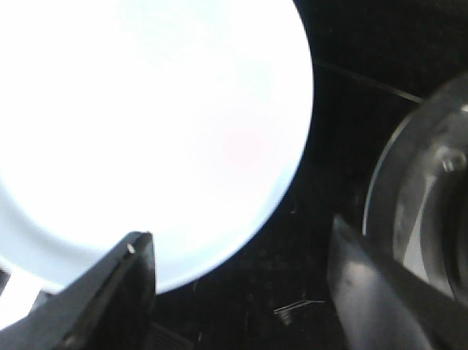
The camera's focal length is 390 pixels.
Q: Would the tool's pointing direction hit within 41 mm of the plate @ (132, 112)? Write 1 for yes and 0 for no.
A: 0
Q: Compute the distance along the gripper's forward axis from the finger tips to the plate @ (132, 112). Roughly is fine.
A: 99 mm
